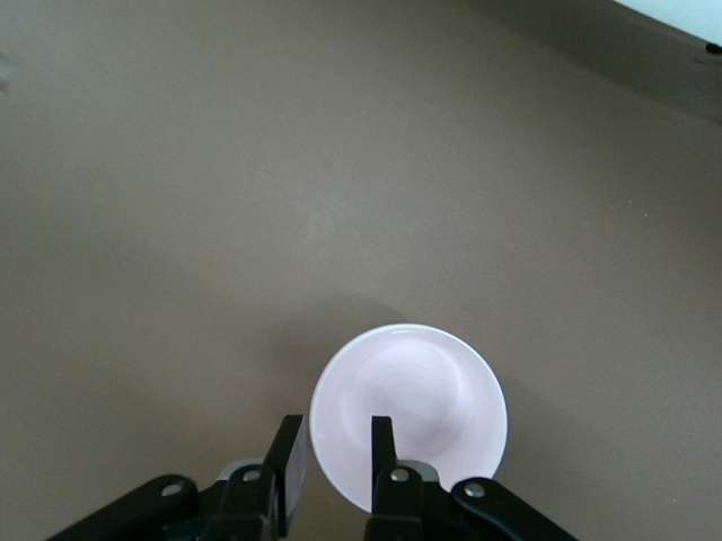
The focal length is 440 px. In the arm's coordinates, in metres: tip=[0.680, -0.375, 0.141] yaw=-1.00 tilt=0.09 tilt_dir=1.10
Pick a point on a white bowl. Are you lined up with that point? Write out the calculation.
White bowl: at (414, 374)
Going straight down, the gripper lands at: (358, 365)
Gap right in the picture ≈ 0.038 m
Gap up in the picture ≈ -0.009 m
Picture right, in the arm's axes = (cos(yaw), sin(yaw)) = (cos(-1.00), sin(-1.00)) = (0.540, -0.841)
Picture up, in the arm's axes = (-sin(yaw), cos(yaw)) = (0.841, 0.540)
Move = gap right * picture right + gap up * picture up = 0.038 * (0.540, -0.841) + (-0.009) * (0.841, 0.540) = (0.013, -0.037) m
New position = tip + move = (0.680, -0.375) + (0.013, -0.037) = (0.693, -0.412) m
Length of the move = sqrt(0.013^2 + (-0.037)^2) = 0.039 m
Lined up (within 0.02 m)? 0.039 >= 0.02, so no
